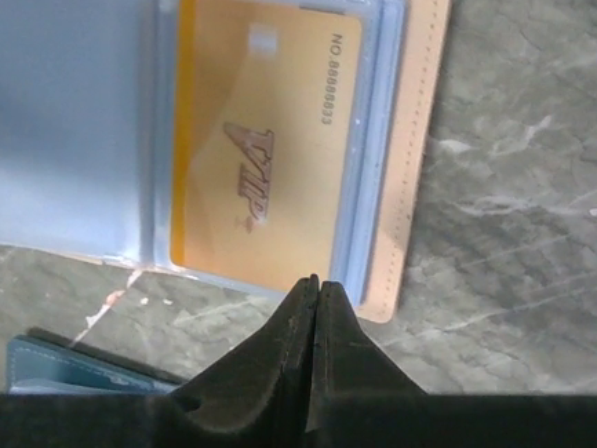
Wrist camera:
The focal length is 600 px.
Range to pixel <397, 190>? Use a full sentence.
The camera is separated from pixel <397, 190> by 17.5 centimeters.
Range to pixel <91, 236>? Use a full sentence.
The camera is separated from pixel <91, 236> by 20.4 centimeters.
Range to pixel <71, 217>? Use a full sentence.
The camera is separated from pixel <71, 217> by 20.1 centimeters.
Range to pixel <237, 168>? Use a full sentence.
The camera is separated from pixel <237, 168> by 18.2 centimeters.
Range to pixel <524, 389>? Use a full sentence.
The camera is separated from pixel <524, 389> by 19.6 centimeters.
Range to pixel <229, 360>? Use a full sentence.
The camera is separated from pixel <229, 360> by 9.3 centimeters.
